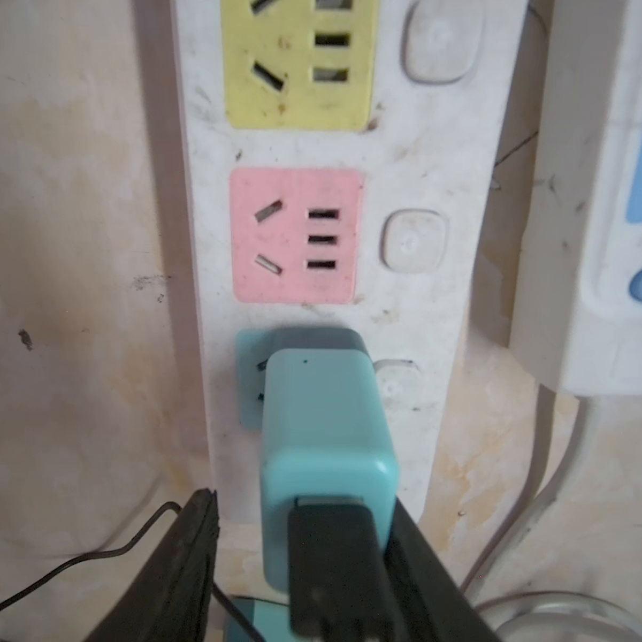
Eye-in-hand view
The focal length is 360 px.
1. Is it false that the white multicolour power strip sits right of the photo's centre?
no
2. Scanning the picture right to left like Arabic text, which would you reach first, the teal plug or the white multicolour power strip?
the white multicolour power strip
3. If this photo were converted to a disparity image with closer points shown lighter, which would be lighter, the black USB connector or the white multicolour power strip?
the black USB connector
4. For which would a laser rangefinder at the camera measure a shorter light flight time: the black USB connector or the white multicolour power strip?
the black USB connector
